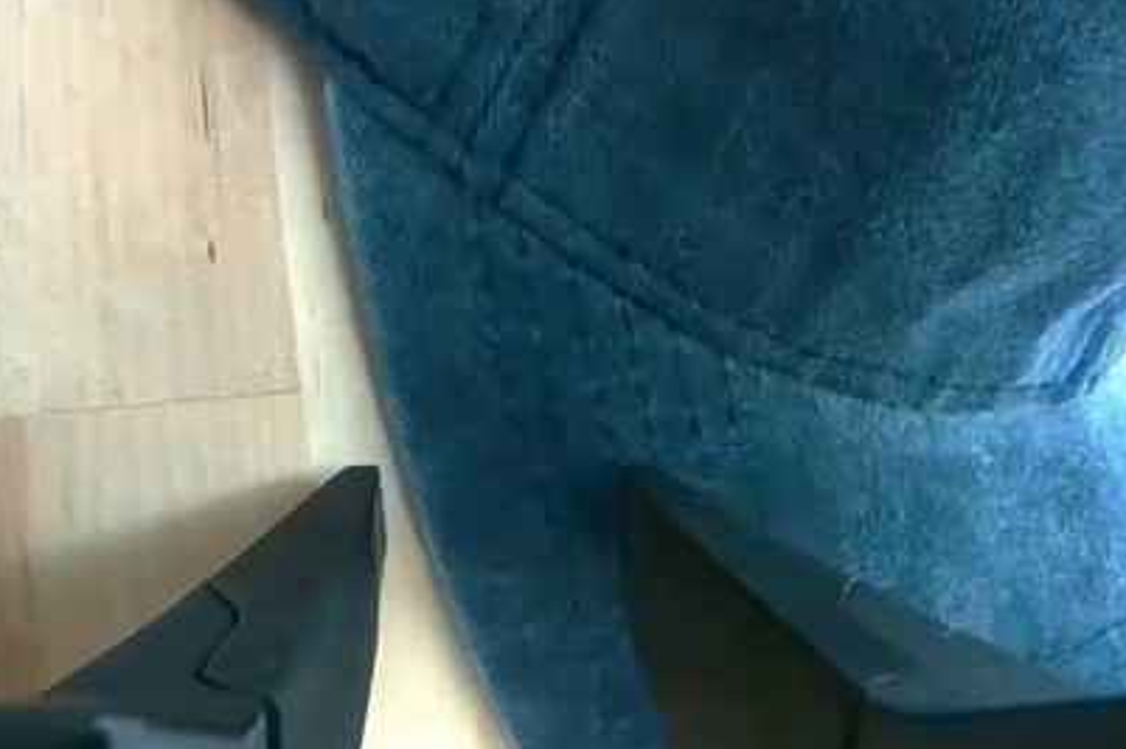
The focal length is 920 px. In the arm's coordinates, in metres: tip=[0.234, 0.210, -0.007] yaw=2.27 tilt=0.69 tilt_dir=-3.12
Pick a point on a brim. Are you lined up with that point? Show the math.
Brim: pixel (489, 422)
Spot straight below the gripper: (493, 521)
Error right in the picture ≈ -0.001 m
Error up in the picture ≈ 0.011 m
Picture right, in the arm's axes = (cos(yaw), sin(yaw)) = (cos(2.27), sin(2.27)) = (-0.644, 0.765)
Picture up, in the arm's axes = (-sin(yaw), cos(yaw)) = (-0.765, -0.644)
Move = error right × picture right + error up × picture up = -0.001 × (-0.644, 0.765) + 0.011 × (-0.765, -0.644) = (-0.008, -0.008) m
Goal = tip + move = (0.234, 0.210) + (-0.008, -0.008) = (0.226, 0.202) m
Length of the move = √((-0.008)² + (-0.008)²) = 0.011 m
Lined up (within 0.02 m)? 0.011 < 0.02, so yes
